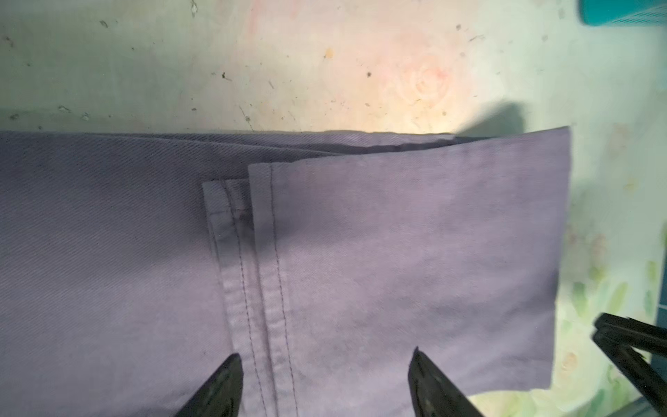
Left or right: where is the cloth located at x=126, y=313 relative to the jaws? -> left
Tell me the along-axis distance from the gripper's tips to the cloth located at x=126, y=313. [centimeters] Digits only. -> 3.7
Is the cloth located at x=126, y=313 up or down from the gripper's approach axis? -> down
